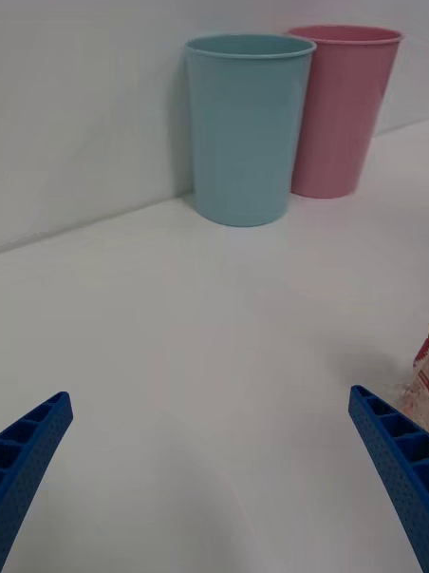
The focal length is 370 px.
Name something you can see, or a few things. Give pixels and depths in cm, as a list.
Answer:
- light blue bin [247,126]: 46.7 cm

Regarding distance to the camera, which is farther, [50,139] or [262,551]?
[50,139]

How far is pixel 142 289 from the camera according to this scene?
0.444 metres

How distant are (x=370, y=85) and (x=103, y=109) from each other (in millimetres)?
365

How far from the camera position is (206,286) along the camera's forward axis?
0.447 meters

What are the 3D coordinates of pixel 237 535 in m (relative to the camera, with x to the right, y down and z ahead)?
(0.016, 0.166, 0.244)

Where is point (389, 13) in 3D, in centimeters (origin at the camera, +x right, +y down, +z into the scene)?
(31.3, -48.8, 67.3)

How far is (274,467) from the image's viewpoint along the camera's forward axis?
0.279m

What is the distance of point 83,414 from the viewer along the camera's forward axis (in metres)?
0.311

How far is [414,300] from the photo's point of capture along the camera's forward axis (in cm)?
42.0

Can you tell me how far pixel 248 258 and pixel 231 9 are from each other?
13.56 inches

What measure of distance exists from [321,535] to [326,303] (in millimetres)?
235

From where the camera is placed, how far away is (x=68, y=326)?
39.7 cm

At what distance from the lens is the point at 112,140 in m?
0.521

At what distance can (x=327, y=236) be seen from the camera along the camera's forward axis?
0.533 meters

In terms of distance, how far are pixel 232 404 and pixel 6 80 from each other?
16.72 inches

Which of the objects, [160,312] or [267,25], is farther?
[267,25]
